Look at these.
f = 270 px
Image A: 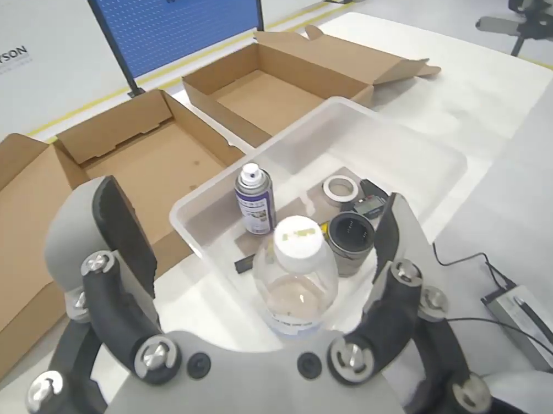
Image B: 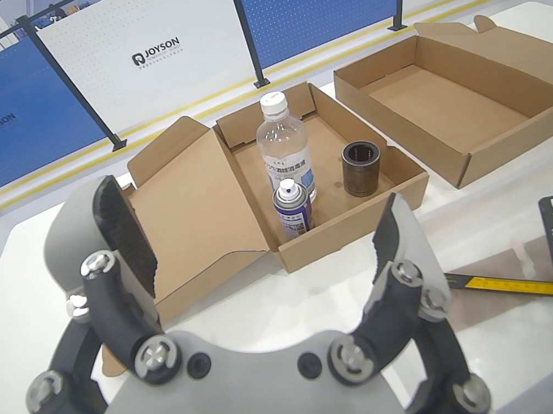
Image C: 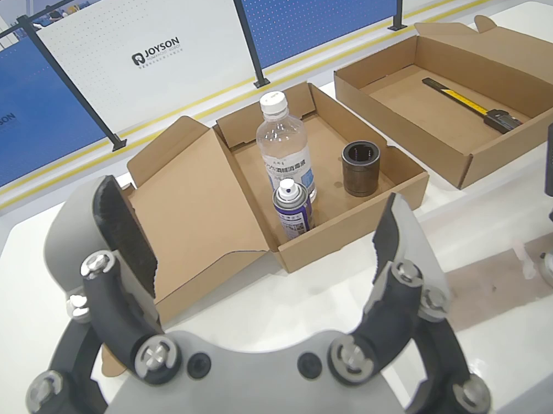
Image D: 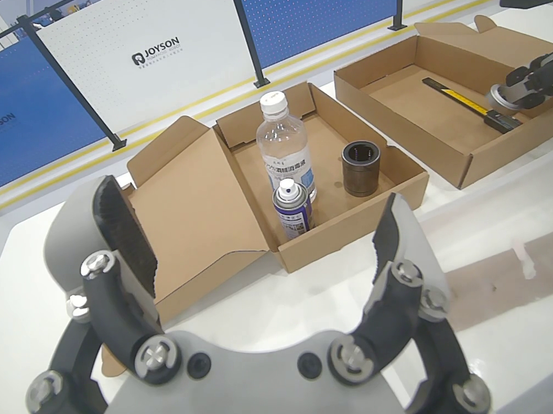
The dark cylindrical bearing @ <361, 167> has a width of 4.8 centimeters.
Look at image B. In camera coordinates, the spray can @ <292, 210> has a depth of 30.6 centimeters.
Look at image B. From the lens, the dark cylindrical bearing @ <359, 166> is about 35.1 centimeters away.
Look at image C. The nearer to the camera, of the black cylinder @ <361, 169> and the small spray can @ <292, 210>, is the small spray can.
